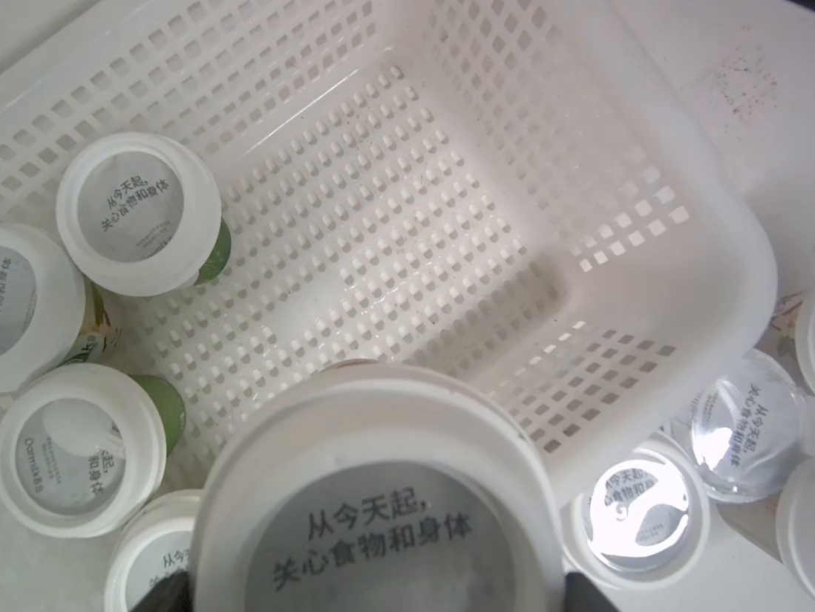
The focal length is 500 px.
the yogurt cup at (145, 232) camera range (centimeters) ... 22.8
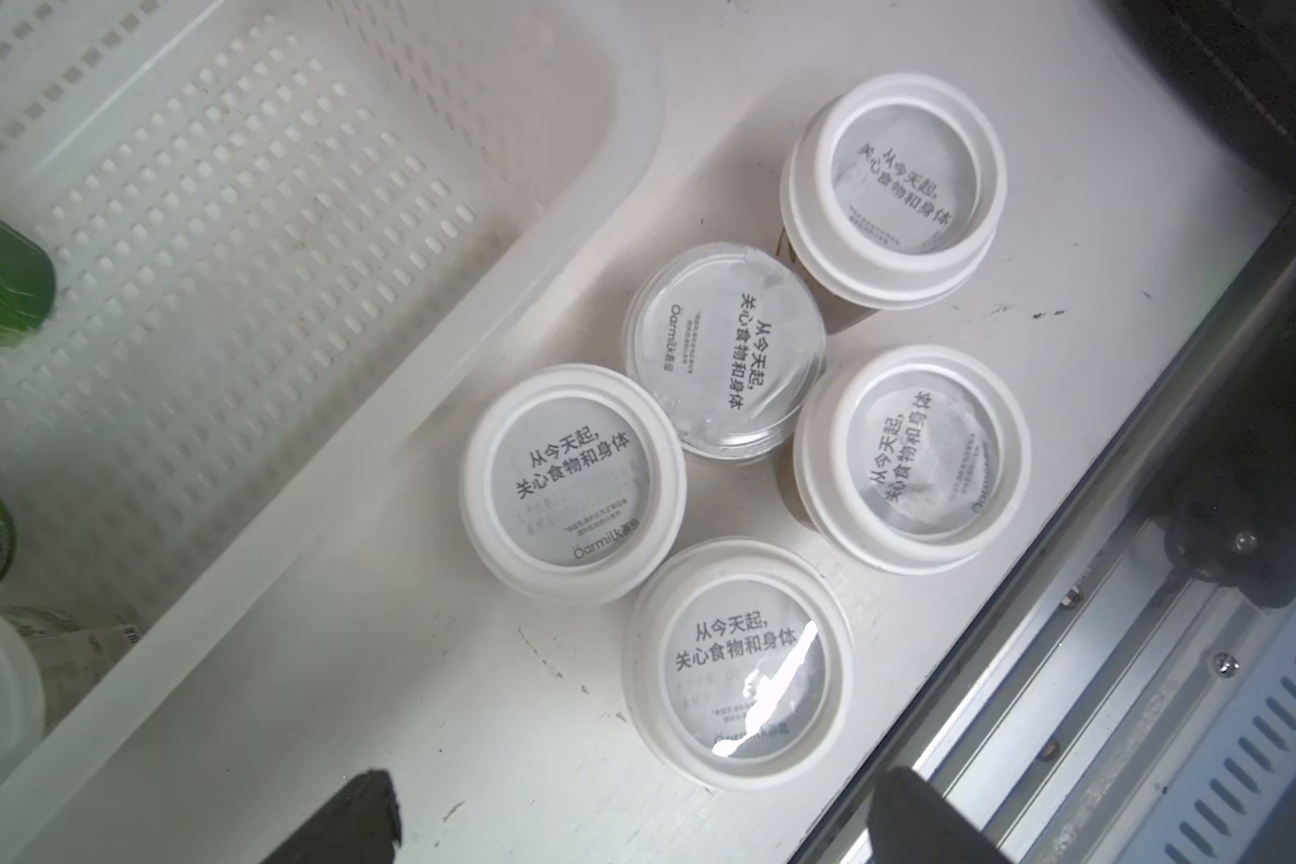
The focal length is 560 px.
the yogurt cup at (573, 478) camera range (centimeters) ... 17.6
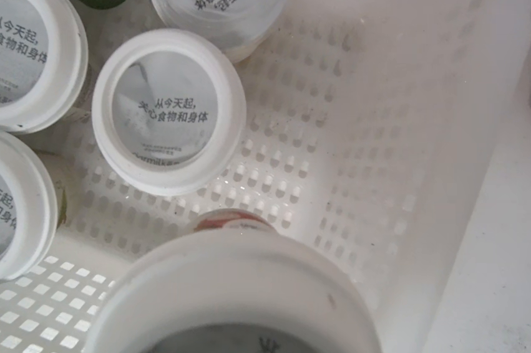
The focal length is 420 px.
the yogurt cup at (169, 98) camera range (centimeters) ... 19.8
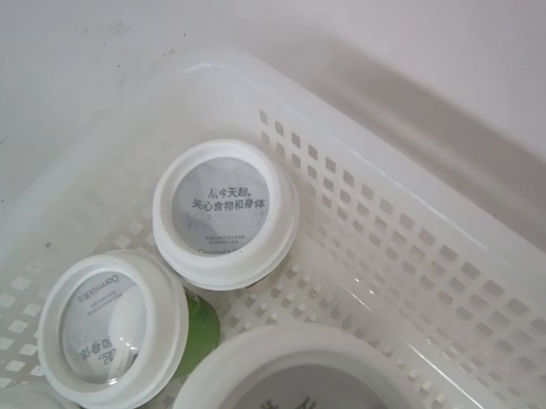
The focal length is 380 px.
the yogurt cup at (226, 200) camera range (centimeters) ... 18.6
